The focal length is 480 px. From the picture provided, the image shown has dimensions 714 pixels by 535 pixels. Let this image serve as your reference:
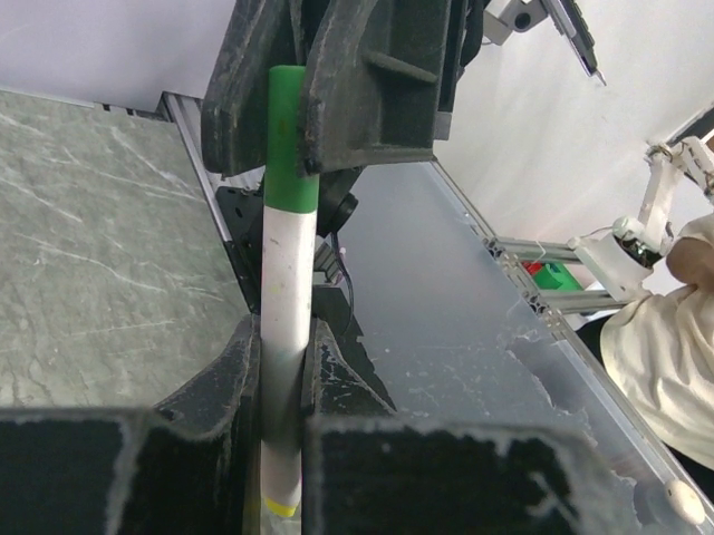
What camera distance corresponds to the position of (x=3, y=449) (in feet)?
0.100

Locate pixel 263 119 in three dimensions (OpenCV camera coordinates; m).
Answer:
(-0.019, -0.030, 0.095)

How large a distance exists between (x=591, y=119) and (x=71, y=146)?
1.710m

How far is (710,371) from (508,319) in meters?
0.492

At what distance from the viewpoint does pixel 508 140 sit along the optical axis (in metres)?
1.537

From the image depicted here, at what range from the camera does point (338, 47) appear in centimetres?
8.6

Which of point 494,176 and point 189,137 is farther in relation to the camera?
point 494,176

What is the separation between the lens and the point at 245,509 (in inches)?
2.47

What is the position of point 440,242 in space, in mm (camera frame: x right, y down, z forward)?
(129, -40, 778)

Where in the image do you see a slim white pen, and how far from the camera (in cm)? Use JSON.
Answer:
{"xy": [289, 284], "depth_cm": 10.9}

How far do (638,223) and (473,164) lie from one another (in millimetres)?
636

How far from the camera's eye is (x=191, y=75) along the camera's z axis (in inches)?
25.21

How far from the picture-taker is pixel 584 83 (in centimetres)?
151.0

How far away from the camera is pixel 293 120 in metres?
0.092

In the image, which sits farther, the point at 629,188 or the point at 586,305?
the point at 629,188

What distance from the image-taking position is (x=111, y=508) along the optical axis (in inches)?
1.15

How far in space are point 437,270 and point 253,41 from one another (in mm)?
641

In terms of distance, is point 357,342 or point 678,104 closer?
point 357,342
